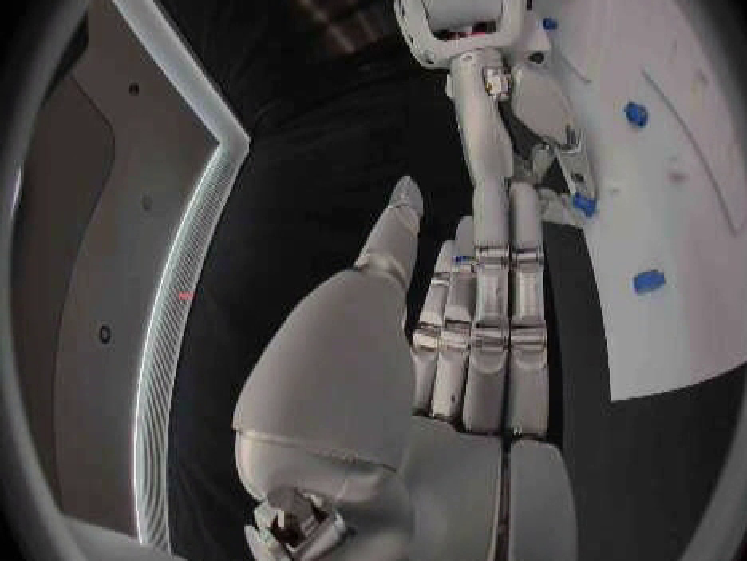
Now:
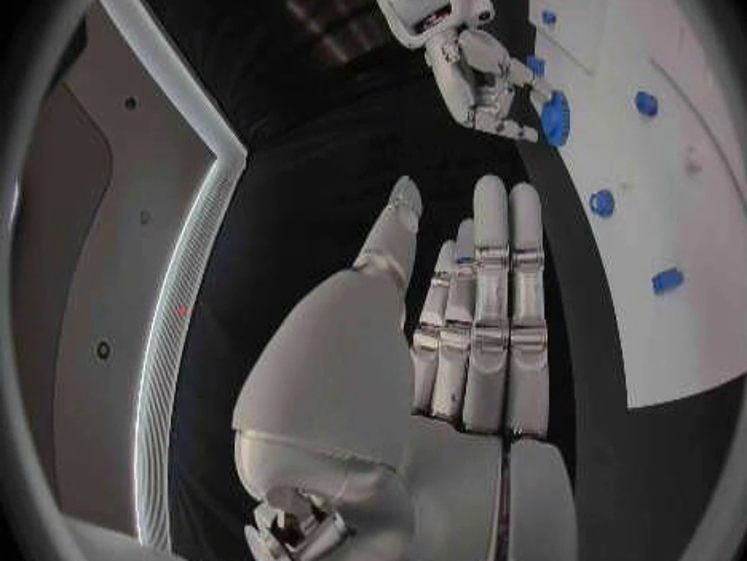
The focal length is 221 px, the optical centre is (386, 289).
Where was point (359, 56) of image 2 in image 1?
[364, 47]
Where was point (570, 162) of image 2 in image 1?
[564, 164]
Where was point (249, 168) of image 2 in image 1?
[252, 155]
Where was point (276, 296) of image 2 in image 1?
[277, 282]
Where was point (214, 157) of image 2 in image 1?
[216, 143]
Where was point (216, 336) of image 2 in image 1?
[216, 320]
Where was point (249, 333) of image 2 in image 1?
[250, 318]
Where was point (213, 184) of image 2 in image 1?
[215, 170]
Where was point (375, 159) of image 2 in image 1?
[377, 150]
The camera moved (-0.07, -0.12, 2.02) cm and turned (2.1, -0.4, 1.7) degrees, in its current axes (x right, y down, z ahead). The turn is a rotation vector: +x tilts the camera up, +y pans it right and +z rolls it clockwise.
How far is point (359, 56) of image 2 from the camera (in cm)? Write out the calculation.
Same point in image 1: (364, 47)
Lens distortion: too large to triangulate
Depth by eye ≈ 102.4 cm
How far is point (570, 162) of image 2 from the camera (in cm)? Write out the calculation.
Same point in image 1: (564, 164)
Lens distortion: too large to triangulate
Depth by eye ≈ 21.1 cm
